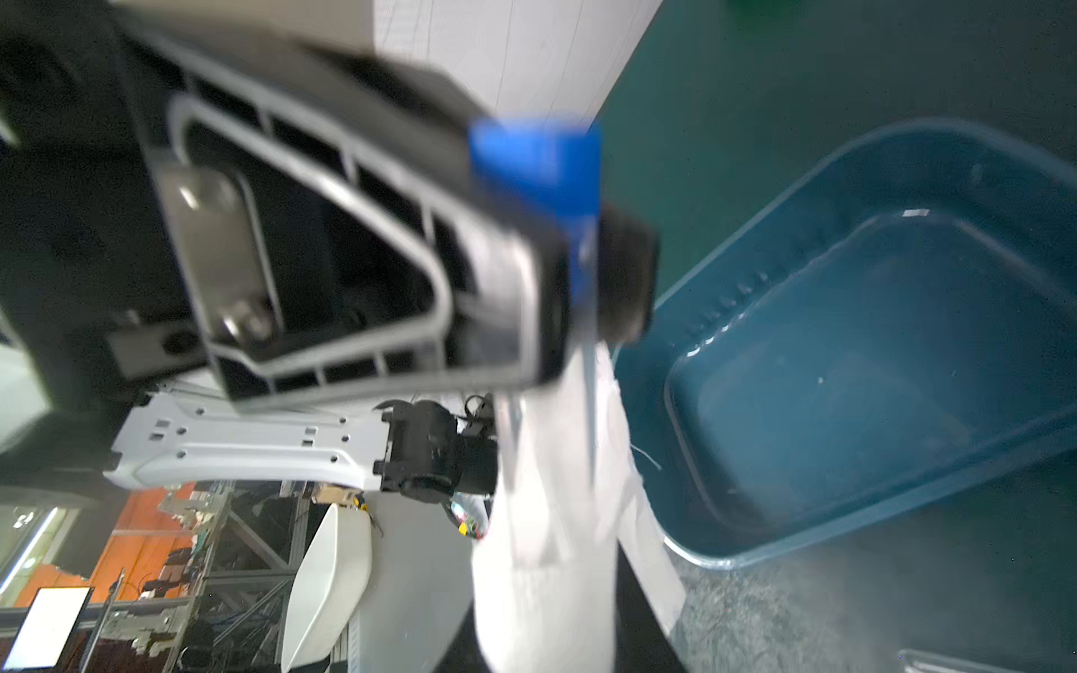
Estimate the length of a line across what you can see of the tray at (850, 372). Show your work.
Actual size ≈ 17.0 cm
Edge pixels: (803, 176), (925, 503)
Apparent size = √((925 − 803)² + (503 − 176)²) = 349 px
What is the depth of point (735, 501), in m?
0.263
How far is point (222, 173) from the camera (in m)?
0.060
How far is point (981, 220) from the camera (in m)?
0.210
